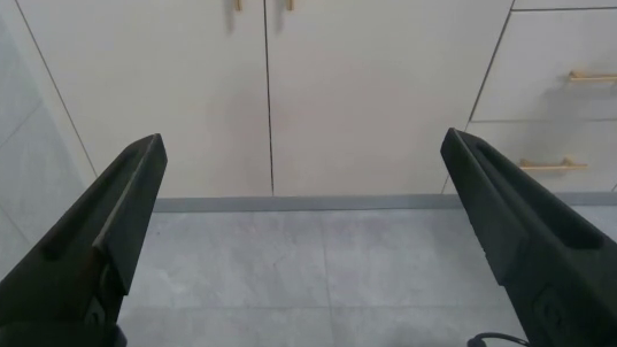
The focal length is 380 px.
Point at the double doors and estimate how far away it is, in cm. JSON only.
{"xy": [371, 76], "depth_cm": 69.8}
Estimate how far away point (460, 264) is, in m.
0.900
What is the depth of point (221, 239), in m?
0.972
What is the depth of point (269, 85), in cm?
71.2
